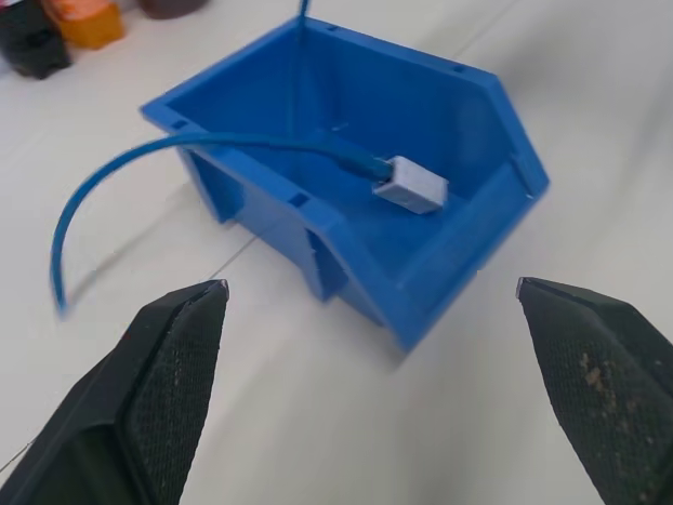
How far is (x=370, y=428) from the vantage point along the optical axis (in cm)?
18.8

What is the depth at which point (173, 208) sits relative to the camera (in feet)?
0.954

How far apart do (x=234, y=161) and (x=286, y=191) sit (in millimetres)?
36

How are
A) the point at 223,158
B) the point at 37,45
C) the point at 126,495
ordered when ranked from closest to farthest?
the point at 126,495 < the point at 223,158 < the point at 37,45

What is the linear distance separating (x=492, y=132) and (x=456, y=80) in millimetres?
32

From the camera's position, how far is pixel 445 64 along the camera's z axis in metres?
0.221

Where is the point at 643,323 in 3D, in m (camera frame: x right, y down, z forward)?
(0.051, 0.012, 0.070)

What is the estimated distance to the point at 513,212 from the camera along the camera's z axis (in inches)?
8.71

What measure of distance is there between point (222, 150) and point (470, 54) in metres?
0.257

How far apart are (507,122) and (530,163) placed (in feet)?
0.084

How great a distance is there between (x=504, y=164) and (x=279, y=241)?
4.99 inches

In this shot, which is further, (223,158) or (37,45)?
(37,45)

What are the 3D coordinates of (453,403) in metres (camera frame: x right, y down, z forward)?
(0.052, 0.068, 0.189)

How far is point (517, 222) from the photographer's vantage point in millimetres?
224

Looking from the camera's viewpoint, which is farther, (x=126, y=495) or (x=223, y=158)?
(x=223, y=158)

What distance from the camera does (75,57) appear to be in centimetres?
45.1

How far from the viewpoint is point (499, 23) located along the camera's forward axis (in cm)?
38.6

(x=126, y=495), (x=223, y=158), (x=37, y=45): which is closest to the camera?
(x=126, y=495)

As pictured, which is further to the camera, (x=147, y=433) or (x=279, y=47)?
(x=279, y=47)

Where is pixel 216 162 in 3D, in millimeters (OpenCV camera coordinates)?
(-57, -43, 203)

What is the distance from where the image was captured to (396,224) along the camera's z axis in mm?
259

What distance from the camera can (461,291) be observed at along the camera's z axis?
217mm

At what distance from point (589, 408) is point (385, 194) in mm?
186
